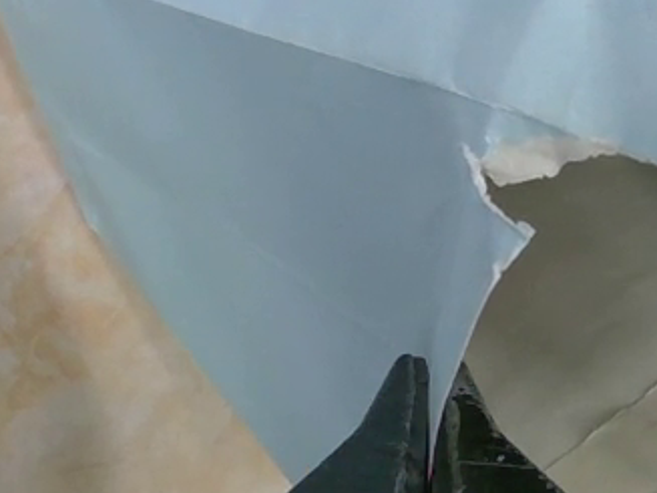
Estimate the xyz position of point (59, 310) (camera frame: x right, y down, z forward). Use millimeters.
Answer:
(-97, 24, 330)

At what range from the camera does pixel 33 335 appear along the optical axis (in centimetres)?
32.5

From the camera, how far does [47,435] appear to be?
1.036ft

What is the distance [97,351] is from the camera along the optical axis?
32.8 centimetres

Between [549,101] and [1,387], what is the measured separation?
0.260m

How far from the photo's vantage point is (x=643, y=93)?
105 millimetres

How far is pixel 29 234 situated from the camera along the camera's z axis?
13.23 inches

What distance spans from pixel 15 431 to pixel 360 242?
0.691 ft

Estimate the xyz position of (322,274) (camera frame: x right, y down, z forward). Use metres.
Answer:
(-0.001, 0.005, 0.163)

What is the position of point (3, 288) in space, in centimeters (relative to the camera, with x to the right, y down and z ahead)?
(-11.6, 1.6, 32.8)

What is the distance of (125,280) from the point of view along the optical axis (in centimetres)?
33.8

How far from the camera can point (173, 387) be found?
1.082ft

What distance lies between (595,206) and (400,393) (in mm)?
158

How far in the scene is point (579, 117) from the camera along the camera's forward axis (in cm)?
10.9

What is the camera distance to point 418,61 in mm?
129

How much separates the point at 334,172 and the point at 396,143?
19 mm
